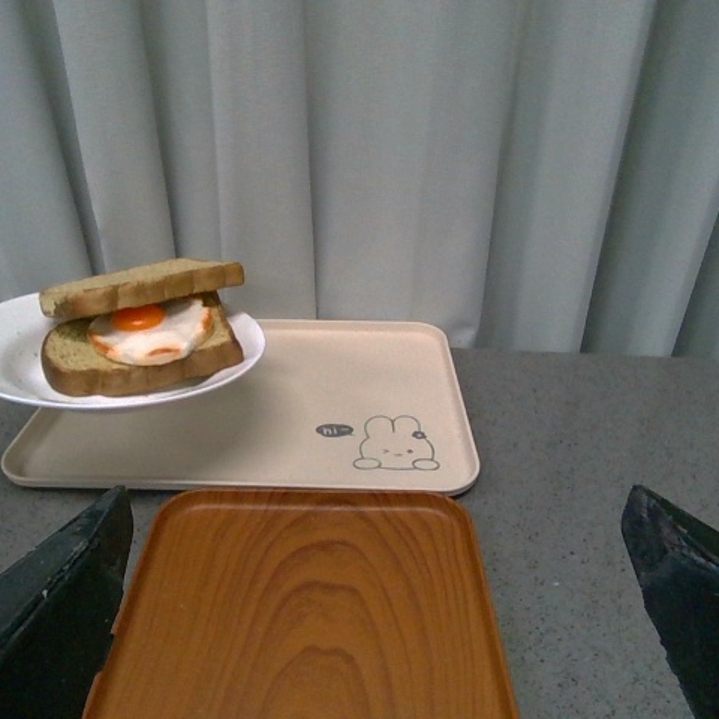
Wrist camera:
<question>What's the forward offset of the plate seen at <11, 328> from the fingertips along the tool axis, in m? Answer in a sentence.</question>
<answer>The approach depth from the fingertips to the plate seen at <11, 328> is about 0.338 m.</answer>
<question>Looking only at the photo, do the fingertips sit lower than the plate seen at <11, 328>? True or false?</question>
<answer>True.</answer>
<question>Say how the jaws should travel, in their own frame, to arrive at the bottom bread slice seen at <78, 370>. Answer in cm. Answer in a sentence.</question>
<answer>Using the gripper's own axes, the move from the fingertips to the bottom bread slice seen at <78, 370> is 16.2 cm left, 12.5 cm down and 25.4 cm forward.</answer>
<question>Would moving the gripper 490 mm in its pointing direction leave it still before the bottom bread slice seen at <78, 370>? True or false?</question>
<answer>False</answer>
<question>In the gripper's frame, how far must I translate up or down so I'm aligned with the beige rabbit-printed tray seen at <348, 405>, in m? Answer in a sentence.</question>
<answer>For the arm to point straight at the beige rabbit-printed tray seen at <348, 405>, its up/down shift in the gripper's frame is 0.235 m down.</answer>
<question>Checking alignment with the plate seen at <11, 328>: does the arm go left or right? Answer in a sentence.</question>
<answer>To line up with the plate seen at <11, 328>, the gripper must shift left.</answer>
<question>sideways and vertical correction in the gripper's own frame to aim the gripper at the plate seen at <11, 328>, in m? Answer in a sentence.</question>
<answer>The alignment correction needed for the plate seen at <11, 328> in gripper coordinates is 0.247 m left and 0.136 m down.</answer>
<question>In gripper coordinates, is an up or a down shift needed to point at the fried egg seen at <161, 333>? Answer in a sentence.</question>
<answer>For pointing at the fried egg seen at <161, 333>, the required vertical shift in the gripper's frame is down.</answer>
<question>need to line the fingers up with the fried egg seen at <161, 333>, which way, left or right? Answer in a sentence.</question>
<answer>The fried egg seen at <161, 333> lies to the gripper's left.</answer>
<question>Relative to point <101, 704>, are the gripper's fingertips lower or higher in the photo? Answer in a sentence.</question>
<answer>The gripper's fingertips are higher in the photo.</answer>
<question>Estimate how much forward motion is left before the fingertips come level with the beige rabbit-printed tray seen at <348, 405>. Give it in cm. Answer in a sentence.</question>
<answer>In the pointing direction, the distance still to close between the jaws and the beige rabbit-printed tray seen at <348, 405> is 38.1 cm.</answer>
